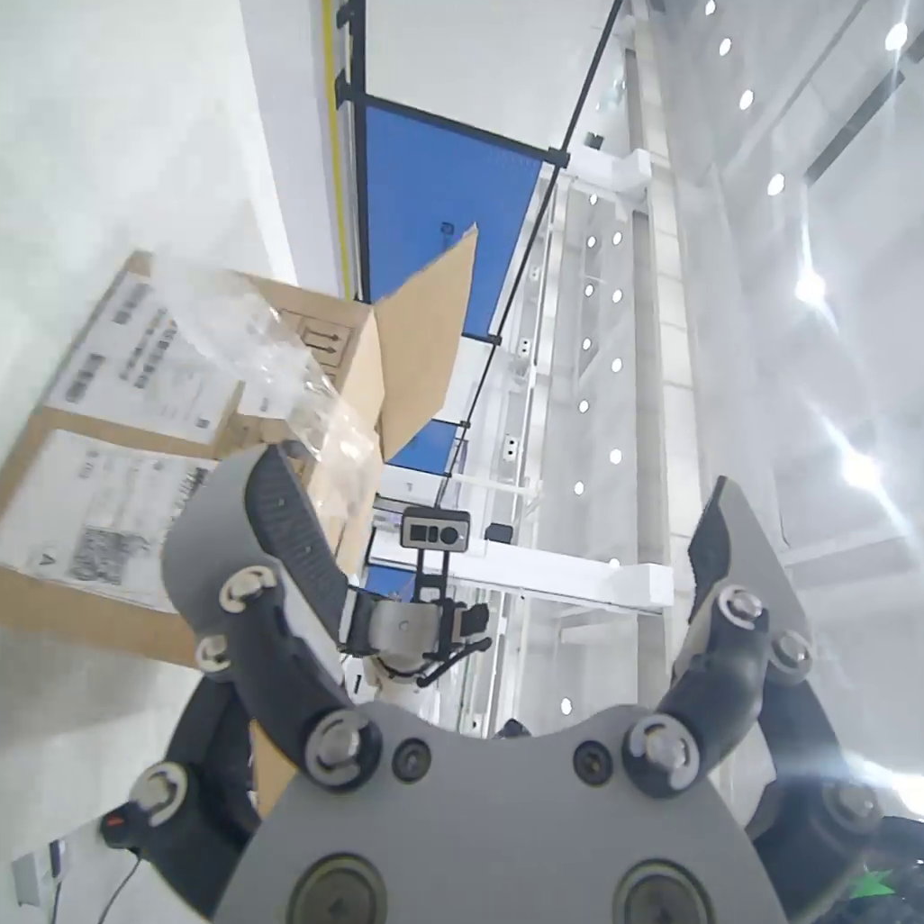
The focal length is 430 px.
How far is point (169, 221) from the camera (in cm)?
29.5
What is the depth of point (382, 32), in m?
1.733
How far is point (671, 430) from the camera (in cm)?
514.7
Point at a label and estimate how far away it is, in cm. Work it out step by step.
Pixel: (90, 516)
Edge pixels: (78, 589), (117, 446)
Size in the image = √((117 − 78)² + (589 − 446)²) = 148 px
Physical size ≈ 7.5 cm
Depth = focal length × physical size / size in the image = 430 × 7.5 / 148 = 21.8 cm
